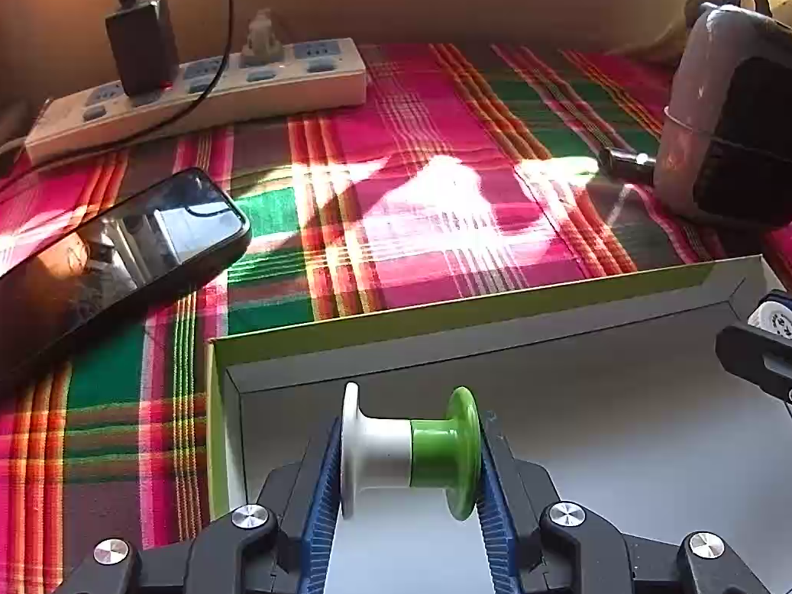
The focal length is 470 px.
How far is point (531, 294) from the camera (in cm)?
16.0
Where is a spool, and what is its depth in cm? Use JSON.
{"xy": [381, 450], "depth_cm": 10.2}
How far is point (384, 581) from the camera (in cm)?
12.9
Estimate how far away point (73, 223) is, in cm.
22.6
